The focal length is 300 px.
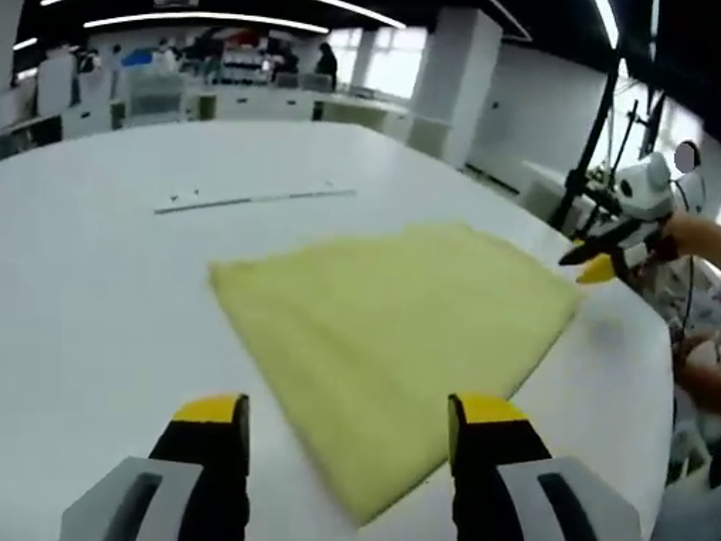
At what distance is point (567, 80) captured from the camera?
3.061 m

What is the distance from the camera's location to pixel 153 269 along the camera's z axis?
218 millimetres

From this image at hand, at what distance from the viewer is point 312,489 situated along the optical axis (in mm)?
122

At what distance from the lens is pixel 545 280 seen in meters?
0.357

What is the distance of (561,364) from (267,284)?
0.281m

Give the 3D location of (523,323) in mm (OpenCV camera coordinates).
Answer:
(166, 53, 273)

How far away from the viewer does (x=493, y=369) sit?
214mm

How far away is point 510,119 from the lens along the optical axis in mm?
3967

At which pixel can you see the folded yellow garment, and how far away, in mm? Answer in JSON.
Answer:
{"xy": [398, 328], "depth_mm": 229}

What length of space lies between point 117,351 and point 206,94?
2237 mm

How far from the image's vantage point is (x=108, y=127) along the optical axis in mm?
1296

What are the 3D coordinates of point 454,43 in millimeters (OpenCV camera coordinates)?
(1418, -3291, 3316)

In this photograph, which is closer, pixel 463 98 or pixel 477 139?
pixel 463 98

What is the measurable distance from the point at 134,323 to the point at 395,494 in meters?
0.202

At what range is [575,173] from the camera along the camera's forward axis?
2.176ft

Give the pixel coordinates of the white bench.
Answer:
(53, 293)

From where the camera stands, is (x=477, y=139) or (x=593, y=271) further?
(x=477, y=139)

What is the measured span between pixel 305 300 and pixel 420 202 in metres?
0.325

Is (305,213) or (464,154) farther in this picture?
(464,154)
